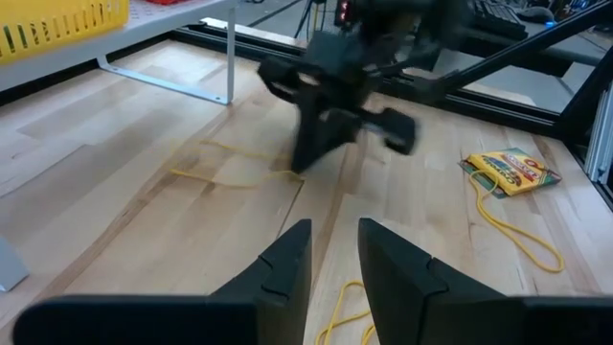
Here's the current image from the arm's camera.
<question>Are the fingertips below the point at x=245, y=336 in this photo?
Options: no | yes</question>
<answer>no</answer>
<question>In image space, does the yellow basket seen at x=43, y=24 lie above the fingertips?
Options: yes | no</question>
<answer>yes</answer>
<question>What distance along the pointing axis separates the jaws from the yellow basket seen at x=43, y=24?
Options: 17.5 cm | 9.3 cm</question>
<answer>9.3 cm</answer>
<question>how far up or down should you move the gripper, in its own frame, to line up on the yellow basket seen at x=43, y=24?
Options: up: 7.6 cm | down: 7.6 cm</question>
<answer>up: 7.6 cm</answer>
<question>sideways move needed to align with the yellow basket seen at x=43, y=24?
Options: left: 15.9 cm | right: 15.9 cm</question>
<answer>left: 15.9 cm</answer>
